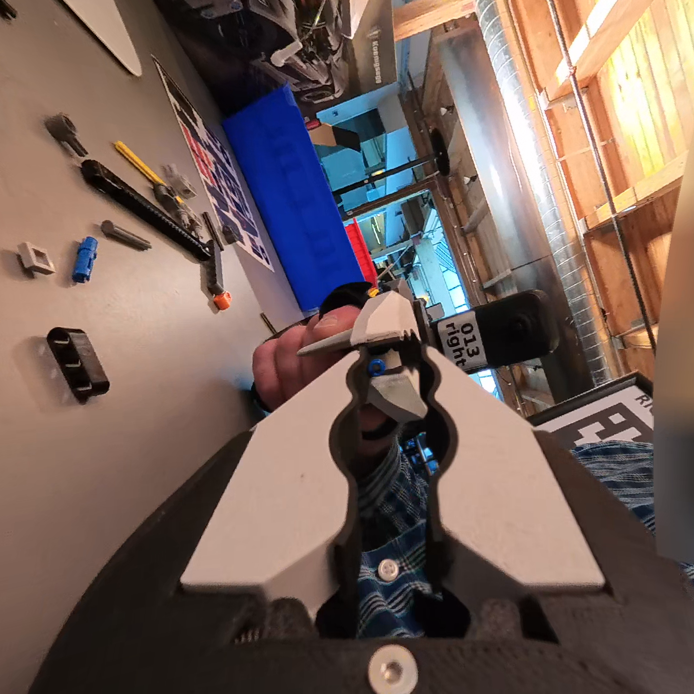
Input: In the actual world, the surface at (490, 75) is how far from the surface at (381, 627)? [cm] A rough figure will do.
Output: 529
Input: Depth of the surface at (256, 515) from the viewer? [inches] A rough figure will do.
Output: 3
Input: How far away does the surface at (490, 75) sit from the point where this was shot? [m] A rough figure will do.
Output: 4.35
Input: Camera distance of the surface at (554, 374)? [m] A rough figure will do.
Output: 4.15
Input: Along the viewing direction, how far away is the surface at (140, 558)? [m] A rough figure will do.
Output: 0.07
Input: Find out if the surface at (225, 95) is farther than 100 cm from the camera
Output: no
